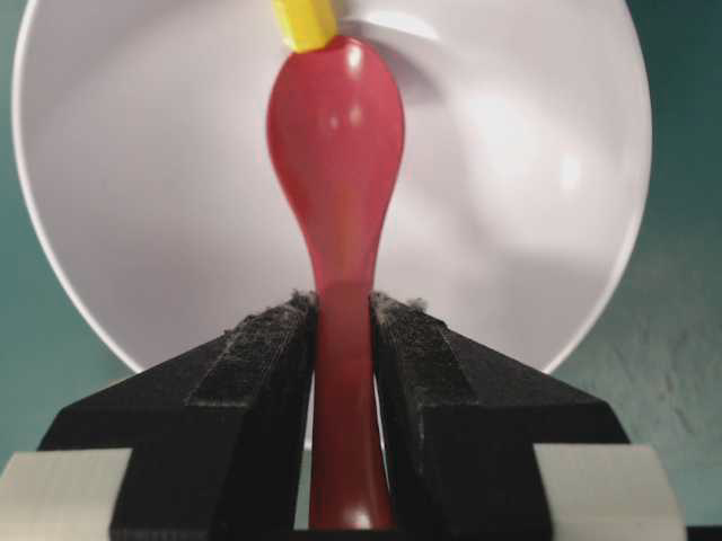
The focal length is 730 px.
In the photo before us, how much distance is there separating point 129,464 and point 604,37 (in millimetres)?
142

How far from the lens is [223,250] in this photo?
22.1 centimetres

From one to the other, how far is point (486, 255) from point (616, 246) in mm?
44

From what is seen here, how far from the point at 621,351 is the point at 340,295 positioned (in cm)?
12.7

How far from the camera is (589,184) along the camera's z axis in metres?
0.180

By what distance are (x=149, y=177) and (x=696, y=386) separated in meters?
0.189

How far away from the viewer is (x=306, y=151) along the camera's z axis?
0.173 meters

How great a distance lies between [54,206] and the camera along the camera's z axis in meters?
0.188

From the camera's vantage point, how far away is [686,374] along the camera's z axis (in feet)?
0.807

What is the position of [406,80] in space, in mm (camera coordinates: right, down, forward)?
(14, -58, 210)

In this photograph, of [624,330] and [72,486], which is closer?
[72,486]

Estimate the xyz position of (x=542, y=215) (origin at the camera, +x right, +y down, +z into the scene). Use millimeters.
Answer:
(49, -17, 193)

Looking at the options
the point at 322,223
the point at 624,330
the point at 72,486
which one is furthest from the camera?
the point at 624,330

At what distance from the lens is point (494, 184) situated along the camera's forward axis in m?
0.207

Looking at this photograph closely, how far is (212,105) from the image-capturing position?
8.42 inches

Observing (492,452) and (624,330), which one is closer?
(492,452)

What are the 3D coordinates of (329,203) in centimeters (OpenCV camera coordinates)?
(-0.6, -1.8, 16.9)

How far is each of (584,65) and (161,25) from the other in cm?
11.1

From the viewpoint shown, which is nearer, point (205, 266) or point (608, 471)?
point (608, 471)

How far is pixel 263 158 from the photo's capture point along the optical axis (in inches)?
8.83

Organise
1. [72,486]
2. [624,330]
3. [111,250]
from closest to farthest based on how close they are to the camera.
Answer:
[72,486]
[111,250]
[624,330]

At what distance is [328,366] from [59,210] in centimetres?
8.7

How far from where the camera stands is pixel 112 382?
28.9 cm
